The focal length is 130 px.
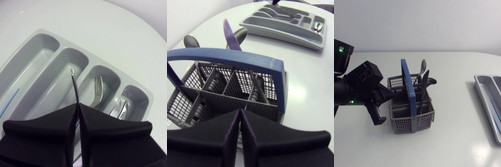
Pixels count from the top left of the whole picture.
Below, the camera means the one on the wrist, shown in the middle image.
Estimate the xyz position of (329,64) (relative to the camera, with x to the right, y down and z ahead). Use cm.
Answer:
(27.1, -6.1, 36.9)

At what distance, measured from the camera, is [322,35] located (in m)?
0.42

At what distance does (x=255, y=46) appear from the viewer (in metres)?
0.48

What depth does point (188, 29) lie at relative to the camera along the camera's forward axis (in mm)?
674

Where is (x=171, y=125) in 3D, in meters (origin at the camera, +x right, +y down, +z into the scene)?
(-0.238, 0.131, 0.318)

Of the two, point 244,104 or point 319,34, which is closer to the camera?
point 244,104

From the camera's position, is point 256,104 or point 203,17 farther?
point 203,17

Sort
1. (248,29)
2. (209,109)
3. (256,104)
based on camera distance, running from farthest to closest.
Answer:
(248,29), (209,109), (256,104)

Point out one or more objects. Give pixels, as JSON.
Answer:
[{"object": "basket", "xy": [177, 102]}]

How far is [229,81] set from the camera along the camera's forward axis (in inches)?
9.99

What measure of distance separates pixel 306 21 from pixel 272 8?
0.721ft

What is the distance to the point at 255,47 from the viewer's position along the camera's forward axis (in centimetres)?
47.5

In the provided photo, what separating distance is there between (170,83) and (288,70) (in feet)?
1.45

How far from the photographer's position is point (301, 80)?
35.2 centimetres

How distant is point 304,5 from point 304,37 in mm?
449

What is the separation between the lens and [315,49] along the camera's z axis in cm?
41.0

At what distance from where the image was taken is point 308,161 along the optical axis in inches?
1.49

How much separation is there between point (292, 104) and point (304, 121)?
57 mm
